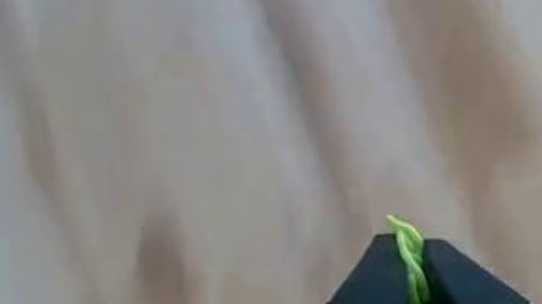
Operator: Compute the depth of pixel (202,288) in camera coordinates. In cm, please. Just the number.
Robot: 20.3
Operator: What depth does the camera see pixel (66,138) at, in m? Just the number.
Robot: 0.221
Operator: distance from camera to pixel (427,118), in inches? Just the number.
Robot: 7.9
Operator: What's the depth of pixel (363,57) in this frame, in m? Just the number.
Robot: 0.209
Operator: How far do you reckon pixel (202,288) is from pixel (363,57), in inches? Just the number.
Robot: 4.1
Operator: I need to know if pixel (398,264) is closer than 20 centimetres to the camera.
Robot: Yes
